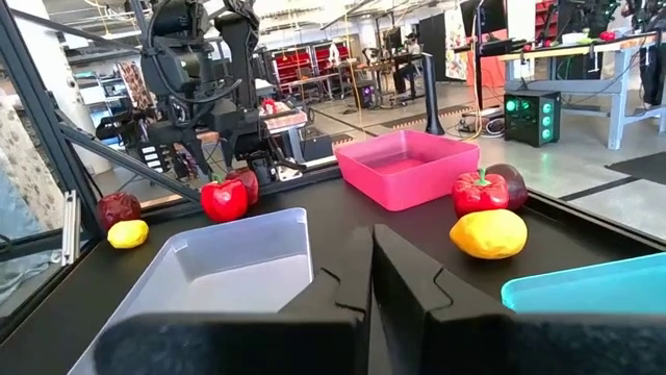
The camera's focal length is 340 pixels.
Camera distance of the point at (469,199)?
=> 412 millimetres.
How far from the camera would you say the point at (51,297) is?
=> 494 millimetres.
Report the depth value at the point at (75,209).
=> 647 millimetres.
the point at (450,107) further than 3000 millimetres from cam
Return a boolean.
=> True
Say which is more distant from the camera: the point at (511,227) or the point at (405,28).
=> The point at (405,28).
How far from the point at (75,209) is the point at (450,107)?
=> 4792 millimetres.
